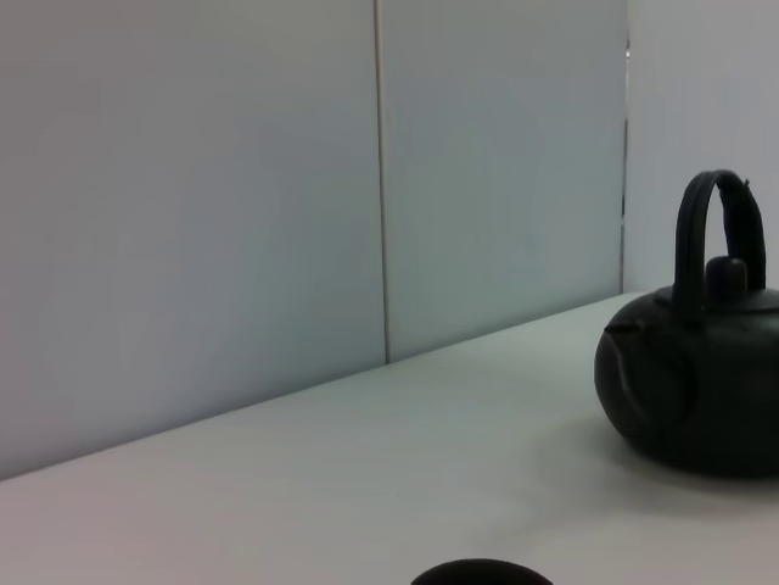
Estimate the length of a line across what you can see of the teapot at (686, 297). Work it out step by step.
True size ≈ 14.6 cm
Edges: (686, 187), (686, 471)
Size in the image = 471 − 187 = 284 px
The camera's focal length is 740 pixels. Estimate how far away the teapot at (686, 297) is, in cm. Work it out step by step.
Depth = focal length × true size ÷ size in the image = 740 × 14.6 ÷ 284 = 38.0 cm
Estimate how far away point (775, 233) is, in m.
0.786
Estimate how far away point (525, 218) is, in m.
0.741
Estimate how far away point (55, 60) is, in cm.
41.3
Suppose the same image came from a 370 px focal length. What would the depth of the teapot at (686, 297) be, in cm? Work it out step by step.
Depth = focal length × true size ÷ size in the image = 370 × 14.6 ÷ 284 = 19.0 cm
